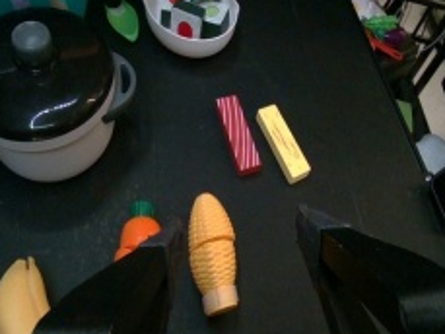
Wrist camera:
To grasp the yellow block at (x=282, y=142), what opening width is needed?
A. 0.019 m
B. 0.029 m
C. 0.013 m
B
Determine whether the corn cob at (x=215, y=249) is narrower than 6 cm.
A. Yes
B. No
A
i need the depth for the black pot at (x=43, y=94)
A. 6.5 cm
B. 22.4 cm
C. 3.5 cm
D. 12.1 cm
B
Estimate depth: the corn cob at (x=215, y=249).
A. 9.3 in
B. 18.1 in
A
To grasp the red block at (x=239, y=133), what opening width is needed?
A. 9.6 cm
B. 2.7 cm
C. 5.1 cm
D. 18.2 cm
B
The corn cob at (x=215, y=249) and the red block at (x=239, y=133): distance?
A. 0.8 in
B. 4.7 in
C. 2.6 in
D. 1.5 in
B
